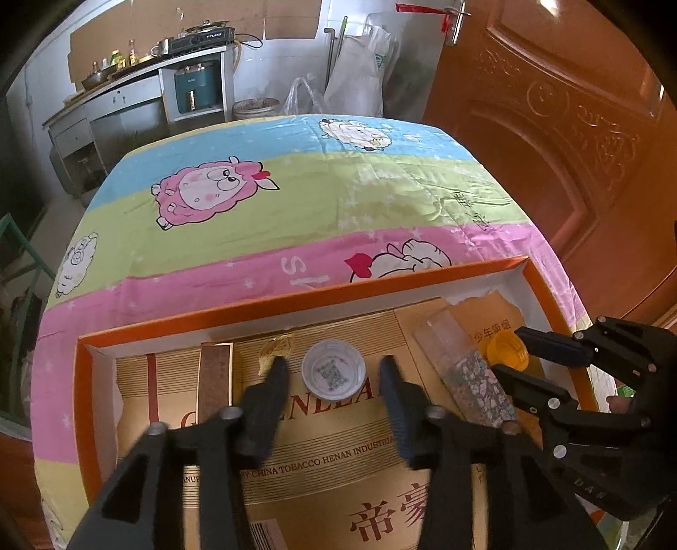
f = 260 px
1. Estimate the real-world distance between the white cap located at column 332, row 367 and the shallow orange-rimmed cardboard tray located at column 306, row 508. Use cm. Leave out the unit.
7.2
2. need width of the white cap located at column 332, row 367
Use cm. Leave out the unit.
3.0
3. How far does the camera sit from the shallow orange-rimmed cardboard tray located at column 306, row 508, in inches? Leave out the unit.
3.5
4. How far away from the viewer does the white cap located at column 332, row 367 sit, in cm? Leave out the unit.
12.3
